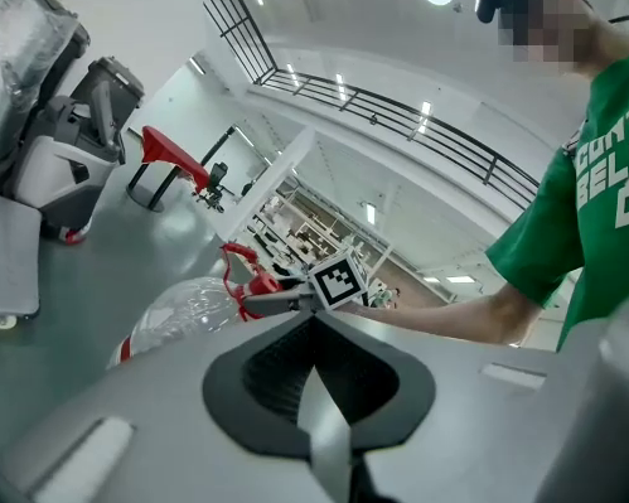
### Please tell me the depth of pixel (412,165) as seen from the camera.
Approx. 220.5 centimetres.

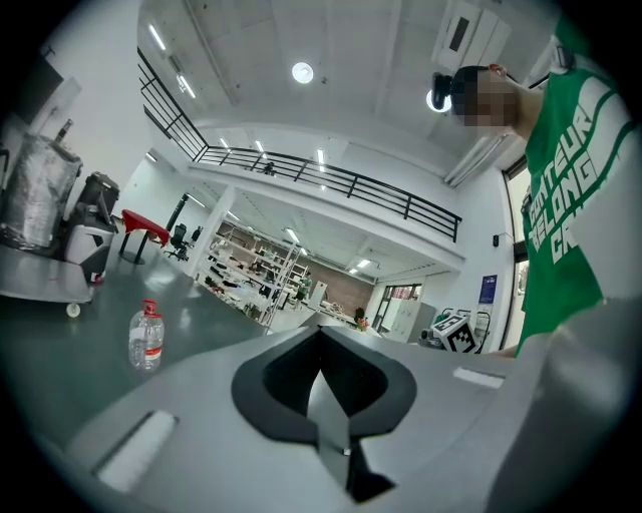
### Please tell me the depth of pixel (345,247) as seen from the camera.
Approx. 511.8 centimetres.

